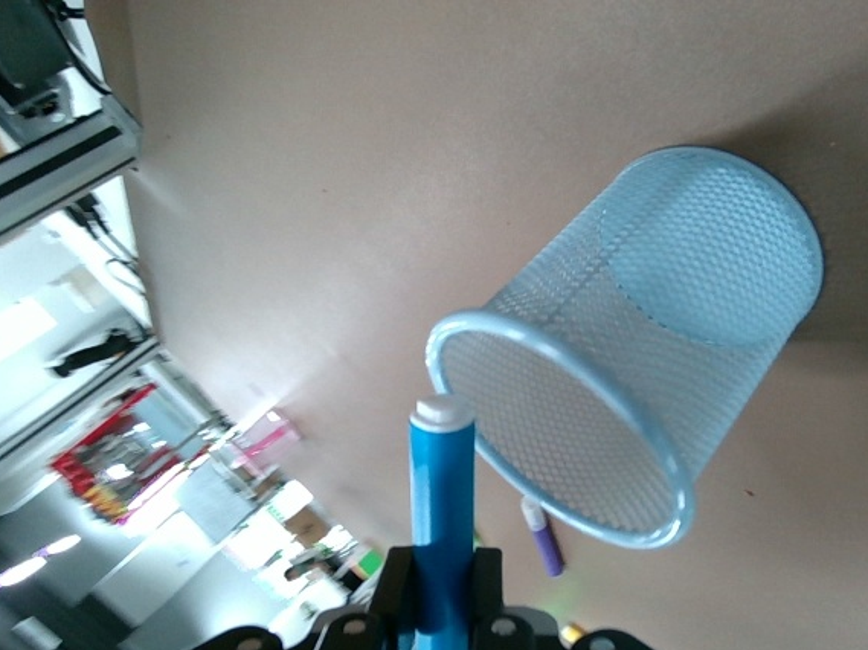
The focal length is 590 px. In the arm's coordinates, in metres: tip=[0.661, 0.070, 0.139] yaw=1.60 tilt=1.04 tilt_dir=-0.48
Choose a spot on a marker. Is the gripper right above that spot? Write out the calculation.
Marker: pixel (443, 521)
Where the gripper would land: (685, 288)
Gap right in the picture ≈ -0.003 m
Gap up in the picture ≈ 0.035 m (as if seen from straight overhead; perspective puts the point's pixel below the landing spot)
Picture right, in the arm's axes = (cos(yaw), sin(yaw)) = (cos(1.60), sin(1.60)) = (-0.029, 1.000)
Picture up, in the arm's axes = (-sin(yaw), cos(yaw)) = (-1.000, -0.029)
Move = gap right × picture right + gap up × picture up = -0.003 × (-0.029, 1.000) + 0.035 × (-1.000, -0.029) = (-0.035, -0.004) m
New position = tip + move = (0.661, 0.070) + (-0.035, -0.004) = (0.626, 0.066) m
Distance to move = √((-0.035)² + (-0.004)²) = 0.035 m
Lined up (within 0.02 m)? 0.035 ≥ 0.02, so no
